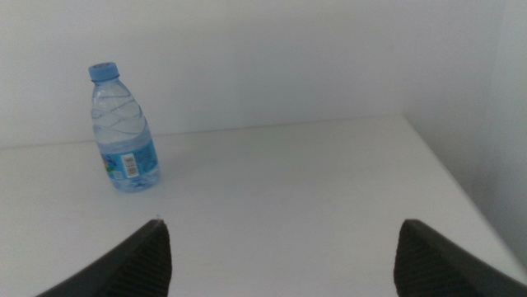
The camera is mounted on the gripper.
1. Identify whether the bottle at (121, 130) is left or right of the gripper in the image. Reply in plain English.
Relative to my fingers, the bottle at (121, 130) is on my left.
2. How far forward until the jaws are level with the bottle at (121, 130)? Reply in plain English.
Counting only the direction the gripper points, the bottle at (121, 130) is ahead of the jaw tips by 338mm.
